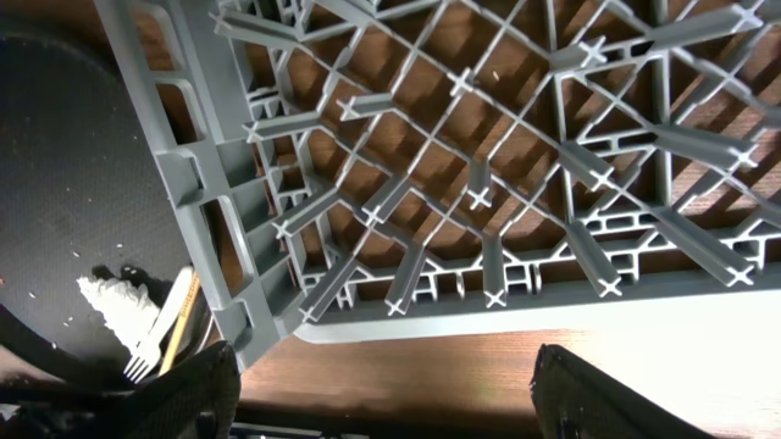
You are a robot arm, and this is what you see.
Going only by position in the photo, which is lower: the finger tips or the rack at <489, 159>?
the finger tips

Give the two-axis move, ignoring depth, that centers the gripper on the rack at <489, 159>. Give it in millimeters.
64 to the right, 1 up

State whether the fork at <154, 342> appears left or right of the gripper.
left

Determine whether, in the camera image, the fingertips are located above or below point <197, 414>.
above

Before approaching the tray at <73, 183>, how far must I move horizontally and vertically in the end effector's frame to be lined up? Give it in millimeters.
293 to the left, 51 down

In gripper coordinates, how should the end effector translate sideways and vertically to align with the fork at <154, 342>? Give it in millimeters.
234 to the left, 205 down

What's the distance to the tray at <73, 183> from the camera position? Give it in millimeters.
364

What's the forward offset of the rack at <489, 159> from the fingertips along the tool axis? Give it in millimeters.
173

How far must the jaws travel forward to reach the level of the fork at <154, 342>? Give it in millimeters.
232

